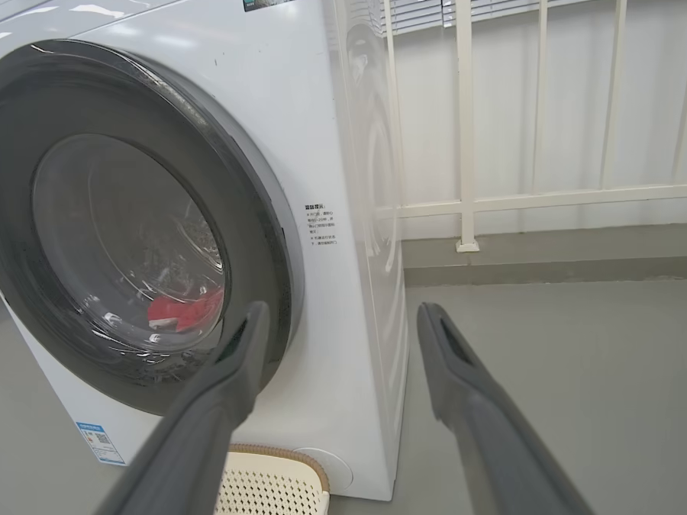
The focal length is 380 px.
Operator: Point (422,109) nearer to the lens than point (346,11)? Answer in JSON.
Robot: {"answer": false}
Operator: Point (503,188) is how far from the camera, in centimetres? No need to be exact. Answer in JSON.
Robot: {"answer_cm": 115}
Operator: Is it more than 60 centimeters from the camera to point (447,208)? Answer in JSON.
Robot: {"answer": true}
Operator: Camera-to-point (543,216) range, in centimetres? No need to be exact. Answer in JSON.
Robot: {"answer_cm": 119}
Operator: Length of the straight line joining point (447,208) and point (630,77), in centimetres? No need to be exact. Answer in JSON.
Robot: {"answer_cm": 58}
